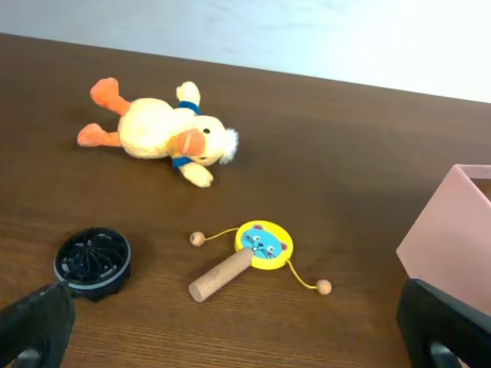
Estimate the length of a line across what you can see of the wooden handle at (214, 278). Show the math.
Physical size ≈ 5.9 cm
Edges: (192, 295), (253, 252)
Apparent size = √((253 - 192)² + (295 - 252)²) = 75 px
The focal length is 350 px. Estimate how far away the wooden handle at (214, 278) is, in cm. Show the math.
Depth = focal length × physical size / apparent size = 350 × 5.9 / 75 = 27.5 cm
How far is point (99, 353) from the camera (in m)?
0.216
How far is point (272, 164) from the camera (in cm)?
39.2
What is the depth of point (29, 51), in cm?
54.3
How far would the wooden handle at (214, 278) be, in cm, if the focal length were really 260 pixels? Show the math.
Depth = focal length × physical size / apparent size = 260 × 5.9 / 75 = 20.5 cm
